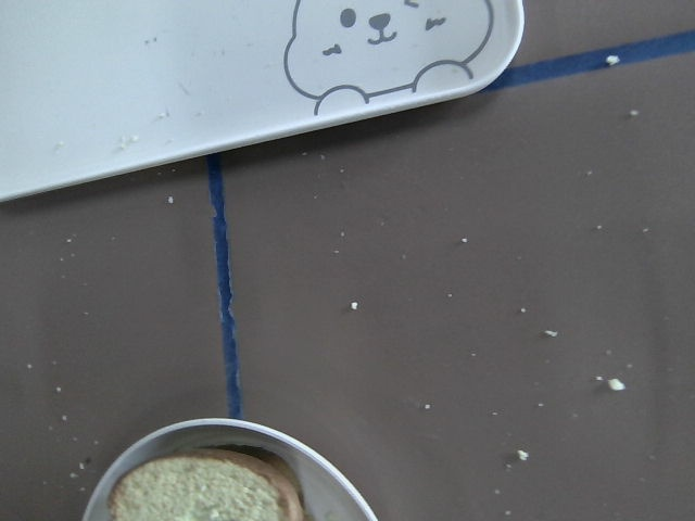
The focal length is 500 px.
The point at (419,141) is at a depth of 27 centimetres.
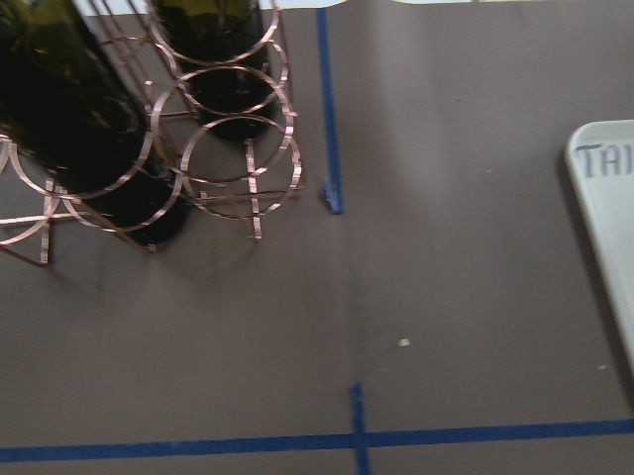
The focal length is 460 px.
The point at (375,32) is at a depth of 44 centimetres.
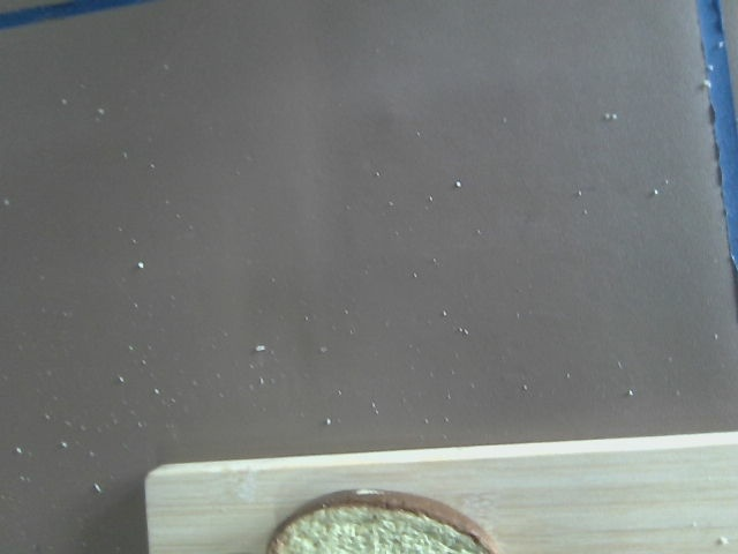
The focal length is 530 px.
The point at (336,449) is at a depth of 27 centimetres.
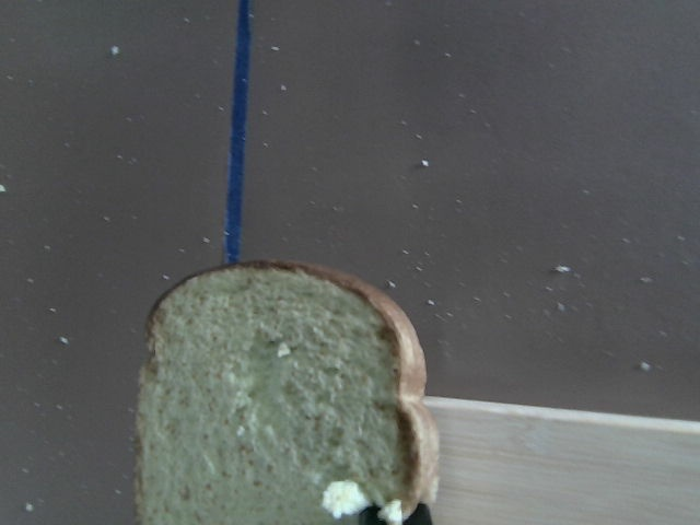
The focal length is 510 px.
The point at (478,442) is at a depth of 22 centimetres.
